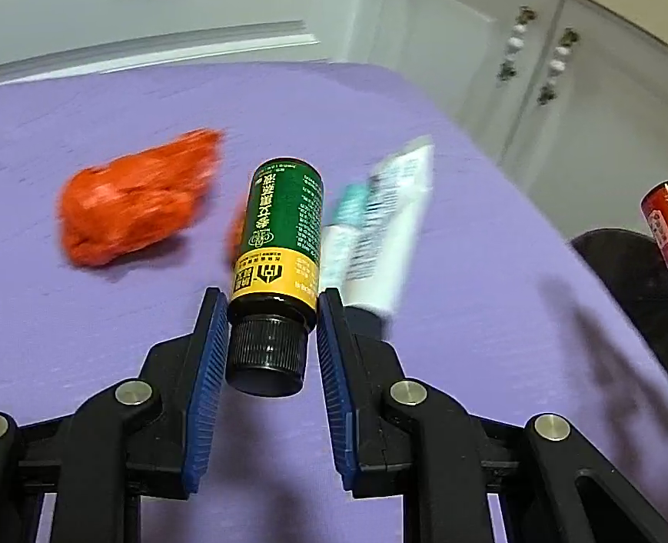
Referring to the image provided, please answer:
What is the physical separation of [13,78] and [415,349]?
664 millimetres

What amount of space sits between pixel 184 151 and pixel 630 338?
0.942 ft

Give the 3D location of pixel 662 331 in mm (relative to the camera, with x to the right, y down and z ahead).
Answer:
(401, 91, 477)

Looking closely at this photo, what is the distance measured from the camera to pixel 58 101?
0.30 metres

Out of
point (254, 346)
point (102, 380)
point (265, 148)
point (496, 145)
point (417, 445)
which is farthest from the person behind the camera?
point (496, 145)

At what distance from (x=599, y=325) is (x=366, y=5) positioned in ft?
2.55

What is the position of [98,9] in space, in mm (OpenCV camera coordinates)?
(-333, -366, 539)

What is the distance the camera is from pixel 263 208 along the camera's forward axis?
0.13 metres

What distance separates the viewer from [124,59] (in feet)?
2.05

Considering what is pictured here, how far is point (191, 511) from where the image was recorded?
156 millimetres

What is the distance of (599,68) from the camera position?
519mm

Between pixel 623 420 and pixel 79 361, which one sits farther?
pixel 623 420

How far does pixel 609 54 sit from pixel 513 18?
0.16 metres

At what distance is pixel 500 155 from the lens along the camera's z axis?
713 millimetres

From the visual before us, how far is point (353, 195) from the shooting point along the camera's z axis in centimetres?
26.2

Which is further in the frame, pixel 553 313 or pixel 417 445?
pixel 553 313

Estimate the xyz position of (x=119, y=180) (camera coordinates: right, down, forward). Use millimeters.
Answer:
(-99, -40, 201)

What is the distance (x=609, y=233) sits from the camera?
1.484 feet

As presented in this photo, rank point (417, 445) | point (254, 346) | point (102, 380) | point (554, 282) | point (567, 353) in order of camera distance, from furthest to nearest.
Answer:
point (554, 282)
point (567, 353)
point (102, 380)
point (254, 346)
point (417, 445)

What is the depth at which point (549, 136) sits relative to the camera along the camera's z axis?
62.7 centimetres

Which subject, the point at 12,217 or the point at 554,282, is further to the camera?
the point at 554,282

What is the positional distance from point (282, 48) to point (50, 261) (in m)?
0.71

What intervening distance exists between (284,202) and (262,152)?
0.596 ft
